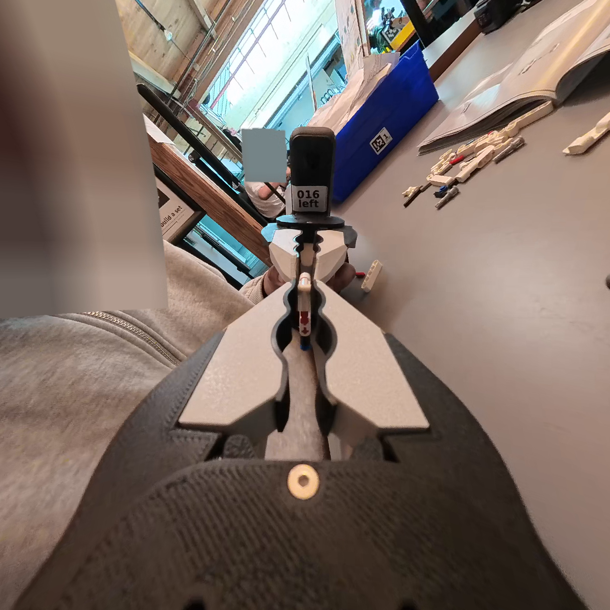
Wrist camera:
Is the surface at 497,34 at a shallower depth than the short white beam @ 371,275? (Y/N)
N
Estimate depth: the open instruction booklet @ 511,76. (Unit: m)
0.278
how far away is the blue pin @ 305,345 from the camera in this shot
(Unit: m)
0.165
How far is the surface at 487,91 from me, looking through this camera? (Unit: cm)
31.0
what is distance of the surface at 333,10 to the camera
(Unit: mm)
4431
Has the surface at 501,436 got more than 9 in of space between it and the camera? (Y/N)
N
